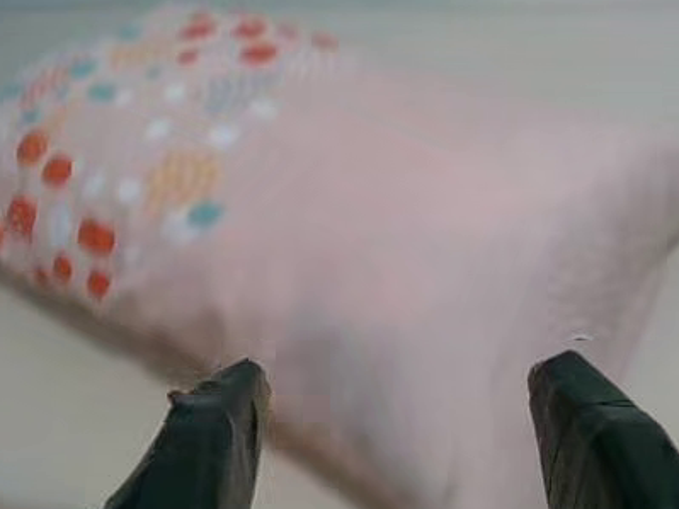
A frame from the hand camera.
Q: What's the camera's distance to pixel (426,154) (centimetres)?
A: about 47.3 centimetres
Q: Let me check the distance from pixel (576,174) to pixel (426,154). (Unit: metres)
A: about 0.098 metres
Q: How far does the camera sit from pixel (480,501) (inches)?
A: about 14.1 inches
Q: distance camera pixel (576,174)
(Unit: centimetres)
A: about 45.8 centimetres
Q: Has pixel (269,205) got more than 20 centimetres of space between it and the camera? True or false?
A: true
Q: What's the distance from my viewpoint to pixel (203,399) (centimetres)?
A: about 8.7 centimetres
